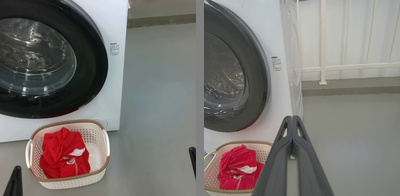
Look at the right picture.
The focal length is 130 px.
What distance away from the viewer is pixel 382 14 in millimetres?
1099

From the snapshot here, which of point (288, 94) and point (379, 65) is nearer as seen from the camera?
point (288, 94)

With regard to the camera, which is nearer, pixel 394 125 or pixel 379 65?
pixel 394 125

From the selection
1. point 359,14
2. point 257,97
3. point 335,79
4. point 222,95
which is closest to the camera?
point 257,97

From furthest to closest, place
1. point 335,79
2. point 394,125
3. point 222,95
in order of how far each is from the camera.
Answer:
point 335,79 > point 394,125 > point 222,95

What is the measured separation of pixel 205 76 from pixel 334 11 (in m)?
1.049

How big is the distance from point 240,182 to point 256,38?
1.600 feet

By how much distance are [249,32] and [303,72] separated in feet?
3.101

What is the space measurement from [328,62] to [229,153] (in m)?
1.078

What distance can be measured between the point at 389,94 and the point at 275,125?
1050 mm

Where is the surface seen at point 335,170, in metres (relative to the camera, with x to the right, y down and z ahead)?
(0.139, 0.302, 0.573)

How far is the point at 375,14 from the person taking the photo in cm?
109.3

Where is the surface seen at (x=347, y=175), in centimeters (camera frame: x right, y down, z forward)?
(17.9, 30.8, 55.4)

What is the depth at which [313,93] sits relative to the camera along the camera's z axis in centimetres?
123.3

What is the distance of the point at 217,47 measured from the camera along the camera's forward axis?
0.442m

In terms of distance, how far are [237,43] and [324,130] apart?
0.645 meters

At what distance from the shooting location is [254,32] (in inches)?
15.25

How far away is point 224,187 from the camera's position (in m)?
0.423

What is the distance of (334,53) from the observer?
4.023ft

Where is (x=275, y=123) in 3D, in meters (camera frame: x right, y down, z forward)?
(-0.107, 0.102, 0.532)

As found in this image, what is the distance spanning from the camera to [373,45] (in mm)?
1204

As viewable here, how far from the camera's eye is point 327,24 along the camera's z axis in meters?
1.121

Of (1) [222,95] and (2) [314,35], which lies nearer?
(1) [222,95]
